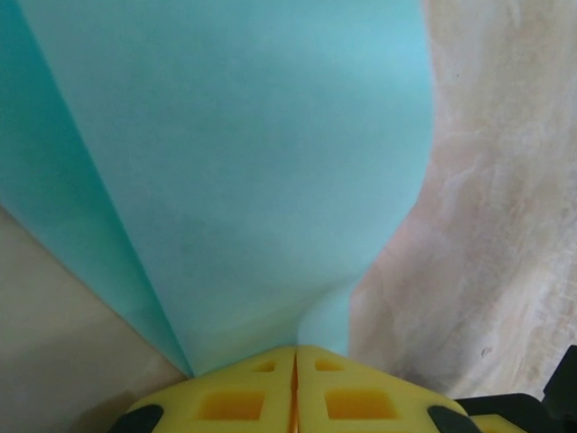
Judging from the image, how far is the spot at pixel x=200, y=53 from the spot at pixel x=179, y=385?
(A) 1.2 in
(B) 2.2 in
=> (B)
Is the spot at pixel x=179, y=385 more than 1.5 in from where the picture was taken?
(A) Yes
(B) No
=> (A)
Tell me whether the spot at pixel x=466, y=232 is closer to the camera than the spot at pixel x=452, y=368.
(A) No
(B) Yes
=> (B)
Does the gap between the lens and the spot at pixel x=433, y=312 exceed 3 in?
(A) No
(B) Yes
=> (B)
